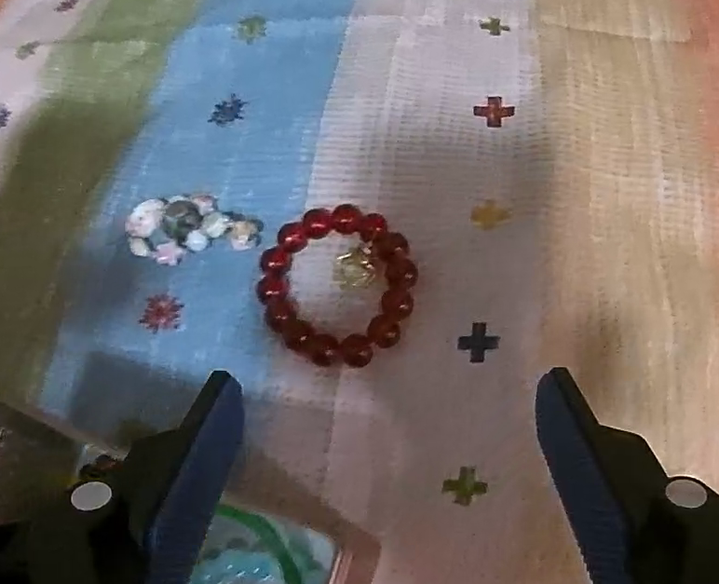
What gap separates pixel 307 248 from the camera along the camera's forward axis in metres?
0.252

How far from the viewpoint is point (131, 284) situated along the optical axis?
26.2 centimetres

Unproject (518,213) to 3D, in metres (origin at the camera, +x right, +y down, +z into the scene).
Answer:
(0.068, -0.033, 0.238)

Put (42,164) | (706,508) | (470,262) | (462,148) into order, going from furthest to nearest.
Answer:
(42,164) > (462,148) > (470,262) > (706,508)

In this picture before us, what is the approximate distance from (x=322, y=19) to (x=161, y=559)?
304mm

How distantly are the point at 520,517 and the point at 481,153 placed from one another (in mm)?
158

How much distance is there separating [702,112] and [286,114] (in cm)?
21.5

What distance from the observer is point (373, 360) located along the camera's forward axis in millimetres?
228

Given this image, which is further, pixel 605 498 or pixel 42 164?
pixel 42 164

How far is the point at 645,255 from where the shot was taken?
22.3cm

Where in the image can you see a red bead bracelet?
(338, 286)

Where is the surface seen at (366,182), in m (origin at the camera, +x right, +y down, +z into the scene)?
(0.003, -0.050, 0.259)

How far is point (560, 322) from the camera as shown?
0.714ft

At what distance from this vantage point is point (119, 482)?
0.264 ft

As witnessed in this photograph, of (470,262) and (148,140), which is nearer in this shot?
(470,262)

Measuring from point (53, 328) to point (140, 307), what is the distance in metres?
0.052

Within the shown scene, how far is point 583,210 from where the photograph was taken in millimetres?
234

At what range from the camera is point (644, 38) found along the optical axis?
26.1 cm
